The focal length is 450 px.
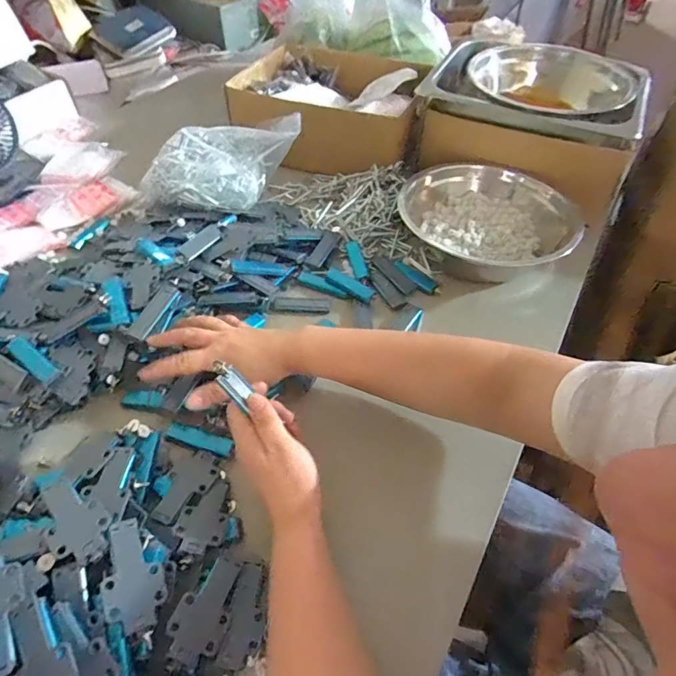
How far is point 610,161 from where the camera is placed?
67.2 centimetres

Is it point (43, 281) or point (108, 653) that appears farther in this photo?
point (43, 281)

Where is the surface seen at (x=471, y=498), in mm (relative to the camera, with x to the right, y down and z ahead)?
(135, 163, 457)

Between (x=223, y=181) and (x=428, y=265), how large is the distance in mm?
340

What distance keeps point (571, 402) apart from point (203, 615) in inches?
13.04

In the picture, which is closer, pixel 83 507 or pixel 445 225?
pixel 83 507

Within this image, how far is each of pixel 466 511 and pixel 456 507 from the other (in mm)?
10

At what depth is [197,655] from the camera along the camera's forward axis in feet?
1.095

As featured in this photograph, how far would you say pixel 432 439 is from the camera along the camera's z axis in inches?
19.32

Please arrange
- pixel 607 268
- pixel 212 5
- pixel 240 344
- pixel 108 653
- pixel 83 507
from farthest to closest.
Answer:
pixel 212 5 → pixel 607 268 → pixel 240 344 → pixel 83 507 → pixel 108 653

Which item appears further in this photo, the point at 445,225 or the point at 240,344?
the point at 445,225

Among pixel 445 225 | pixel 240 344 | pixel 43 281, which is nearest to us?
pixel 240 344

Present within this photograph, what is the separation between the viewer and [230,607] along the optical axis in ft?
1.179

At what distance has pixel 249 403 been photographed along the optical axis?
15.79 inches

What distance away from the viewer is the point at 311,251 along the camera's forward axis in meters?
0.653

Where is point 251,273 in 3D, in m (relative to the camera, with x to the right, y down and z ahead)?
(-0.116, -0.086, 0.598)

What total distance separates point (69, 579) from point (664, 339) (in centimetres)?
92.6

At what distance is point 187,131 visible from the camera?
28.00 inches

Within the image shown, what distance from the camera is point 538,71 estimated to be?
79.9 cm

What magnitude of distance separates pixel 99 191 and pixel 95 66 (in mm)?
523

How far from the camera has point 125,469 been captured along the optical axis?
394 millimetres

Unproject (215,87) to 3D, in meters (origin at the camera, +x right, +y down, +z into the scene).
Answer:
(-0.304, -0.620, 1.107)

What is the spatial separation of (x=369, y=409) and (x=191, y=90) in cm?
99.7
